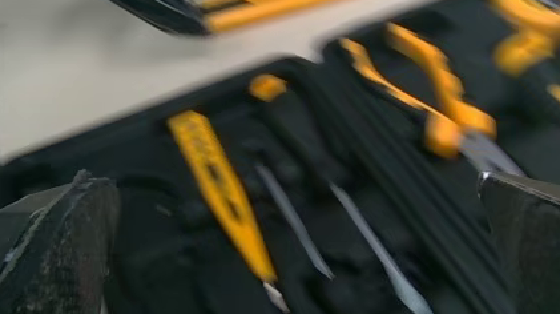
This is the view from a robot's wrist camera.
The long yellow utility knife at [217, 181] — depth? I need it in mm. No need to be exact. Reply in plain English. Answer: From the look of it, the long yellow utility knife at [217, 181] is 269mm from the camera.
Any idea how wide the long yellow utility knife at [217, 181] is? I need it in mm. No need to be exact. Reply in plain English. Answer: Measured across, the long yellow utility knife at [217, 181] comes to 16mm.
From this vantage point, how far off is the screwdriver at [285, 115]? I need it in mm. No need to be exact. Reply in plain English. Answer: The screwdriver at [285, 115] appears at a camera distance of 288mm.
